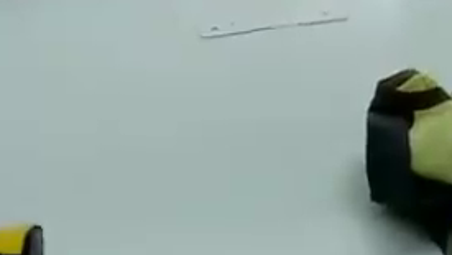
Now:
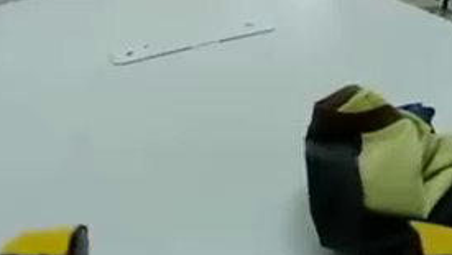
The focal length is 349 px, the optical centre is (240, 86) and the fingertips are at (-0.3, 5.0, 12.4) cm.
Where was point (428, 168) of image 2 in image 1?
out of view
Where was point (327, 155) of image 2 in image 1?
[385, 125]
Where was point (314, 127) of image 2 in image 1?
[376, 101]
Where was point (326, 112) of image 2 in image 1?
[387, 89]
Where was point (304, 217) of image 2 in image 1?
[360, 176]
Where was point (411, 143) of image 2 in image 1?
out of view
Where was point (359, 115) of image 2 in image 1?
[413, 94]
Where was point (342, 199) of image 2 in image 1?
[393, 163]
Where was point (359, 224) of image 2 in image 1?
[405, 185]
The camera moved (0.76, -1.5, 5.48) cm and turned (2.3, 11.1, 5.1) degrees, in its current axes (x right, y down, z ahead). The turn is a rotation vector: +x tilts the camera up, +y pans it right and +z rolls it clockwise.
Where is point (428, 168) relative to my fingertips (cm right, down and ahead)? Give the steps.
In image 1: out of view, so can't triangulate
Estimated depth ≈ 24.7 cm
Right of the camera ≈ 15.2 cm
Down from the camera ≈ 6.7 cm
Offset = (right, down, depth) − fingertips = (15.2, 6.7, 24.7) − (-0.3, 5.0, 12.4) = (15.5, 1.7, 12.3) cm
Would closing now pinch that exact spot? no
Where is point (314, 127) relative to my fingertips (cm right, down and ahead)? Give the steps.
In image 1: (376, 101)
Lens distortion: small
Without the rotation = (376, 101) rotated by (-2.3, -11.1, -5.1) degrees = (304, 105)
Parallax in y = 105 − 127 = -22 px
Pixels from centre = 105 − 86 = 19 px
Depth = (focal length × move down − pixels from centre × move ahead) / parallax = (349 × (-1.5) − 19 × 5.48) / (-22) = (-523.5 − 104.12) / (-22) = -627.62 / (-22) = 28.5 cm
Right of the camera ≈ 6.2 cm
Down from the camera ≈ 3.5 cm
Offset = (right, down, depth) − fingertips = (6.2, 3.5, 28.5) − (-0.3, 5.0, 12.4) = (6.5, -1.5, 16.1) cm
Would closing now pinch that exact spot? no
